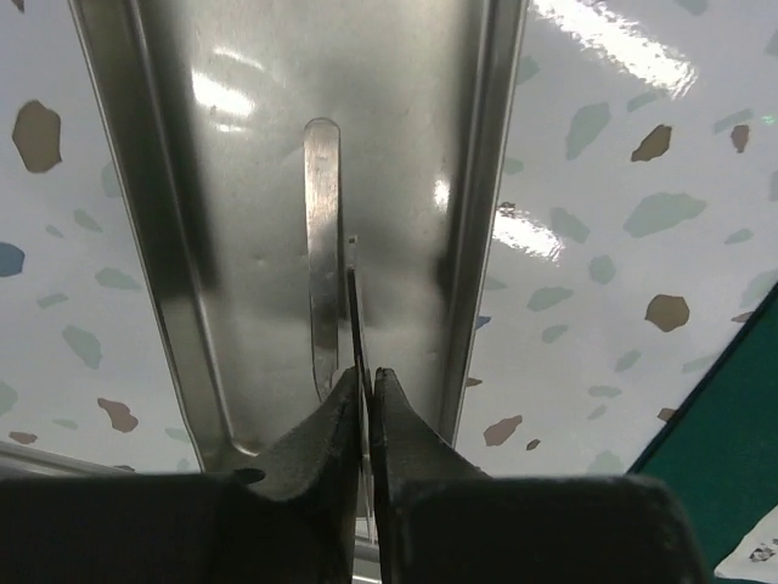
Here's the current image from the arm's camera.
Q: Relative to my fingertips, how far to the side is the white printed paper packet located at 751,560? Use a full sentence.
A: The side-to-side move that centers the gripper on the white printed paper packet located at 751,560 is 20cm right.
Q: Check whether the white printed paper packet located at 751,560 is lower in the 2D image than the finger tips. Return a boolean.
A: True.
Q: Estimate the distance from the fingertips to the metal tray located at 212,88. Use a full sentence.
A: The distance from the fingertips to the metal tray located at 212,88 is 9cm.
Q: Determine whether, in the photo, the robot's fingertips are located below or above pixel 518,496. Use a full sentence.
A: The robot's fingertips appear above pixel 518,496 in the photo.
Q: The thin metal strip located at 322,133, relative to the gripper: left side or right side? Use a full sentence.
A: To line up with the thin metal strip located at 322,133, the gripper must shift left.
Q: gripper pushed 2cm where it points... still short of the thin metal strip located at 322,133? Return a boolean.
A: True
